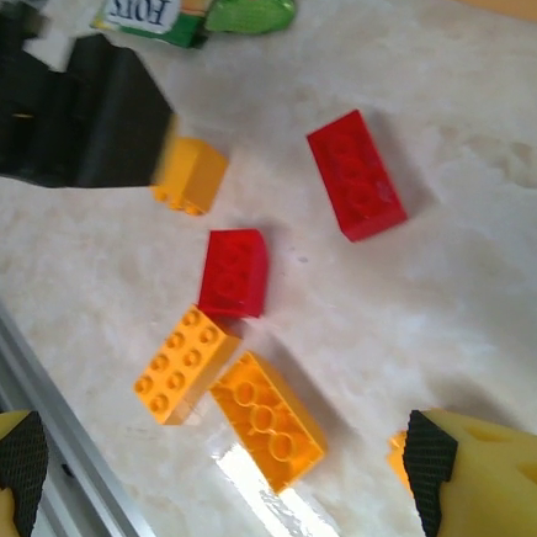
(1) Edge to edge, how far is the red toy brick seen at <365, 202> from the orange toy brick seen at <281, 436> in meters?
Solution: 0.076 metres
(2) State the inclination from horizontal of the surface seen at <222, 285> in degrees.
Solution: 3 deg
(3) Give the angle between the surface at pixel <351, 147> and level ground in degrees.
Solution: 2 deg
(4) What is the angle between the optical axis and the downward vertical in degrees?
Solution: 30 deg
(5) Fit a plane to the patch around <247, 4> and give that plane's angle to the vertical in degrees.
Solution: 76 deg
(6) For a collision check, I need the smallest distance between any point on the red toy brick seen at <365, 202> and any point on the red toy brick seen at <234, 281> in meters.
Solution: 0.042 metres
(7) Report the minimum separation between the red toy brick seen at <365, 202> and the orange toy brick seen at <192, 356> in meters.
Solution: 0.082 metres
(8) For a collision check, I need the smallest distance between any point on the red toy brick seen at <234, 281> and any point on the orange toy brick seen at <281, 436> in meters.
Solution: 0.019 metres
